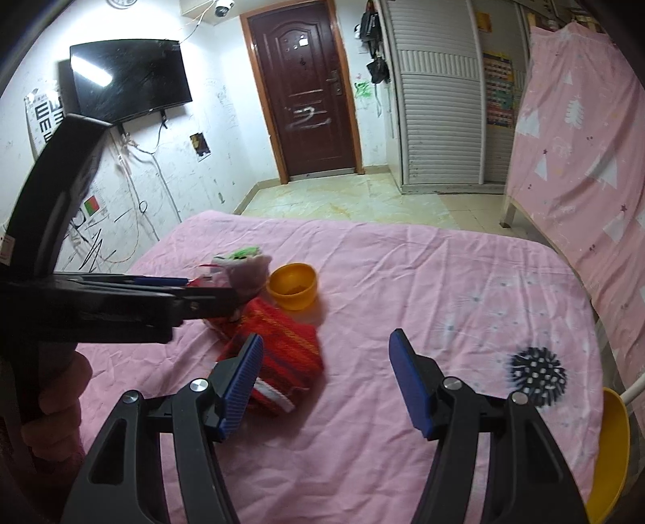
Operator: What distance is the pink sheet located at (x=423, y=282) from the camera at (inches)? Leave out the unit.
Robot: 7.8
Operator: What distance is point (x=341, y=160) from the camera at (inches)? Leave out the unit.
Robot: 93.9
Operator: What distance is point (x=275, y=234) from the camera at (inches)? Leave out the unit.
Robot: 11.5
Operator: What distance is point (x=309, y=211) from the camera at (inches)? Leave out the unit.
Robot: 77.1
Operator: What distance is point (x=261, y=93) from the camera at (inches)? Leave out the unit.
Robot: 73.7
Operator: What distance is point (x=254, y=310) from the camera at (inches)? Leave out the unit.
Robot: 6.5
